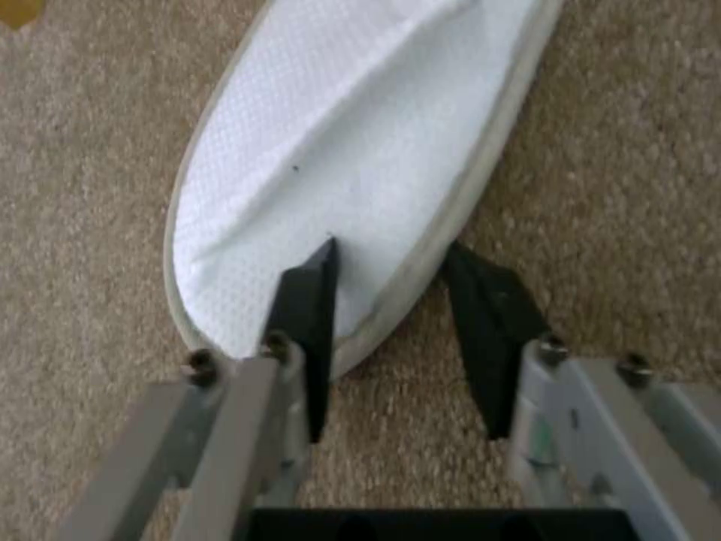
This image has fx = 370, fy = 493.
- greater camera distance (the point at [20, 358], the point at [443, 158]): point at [20, 358]
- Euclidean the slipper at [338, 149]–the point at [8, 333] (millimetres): 175
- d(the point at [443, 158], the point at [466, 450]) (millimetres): 71
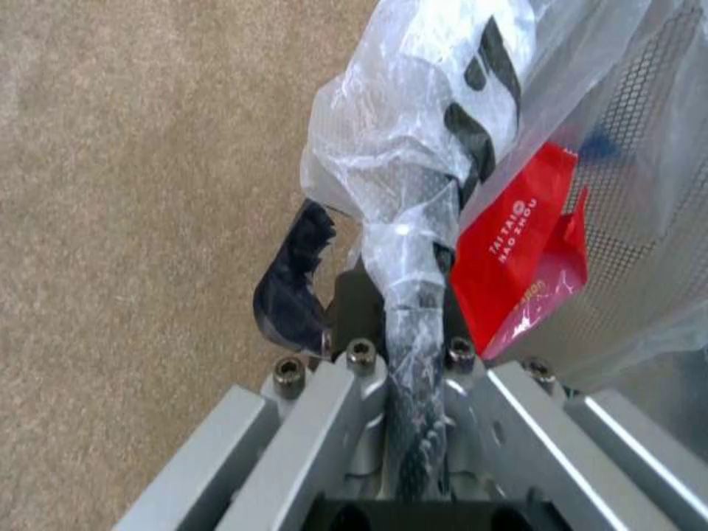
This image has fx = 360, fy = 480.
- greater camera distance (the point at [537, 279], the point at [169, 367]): point at [169, 367]
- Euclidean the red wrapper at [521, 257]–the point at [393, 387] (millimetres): 122
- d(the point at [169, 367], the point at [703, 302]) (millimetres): 383
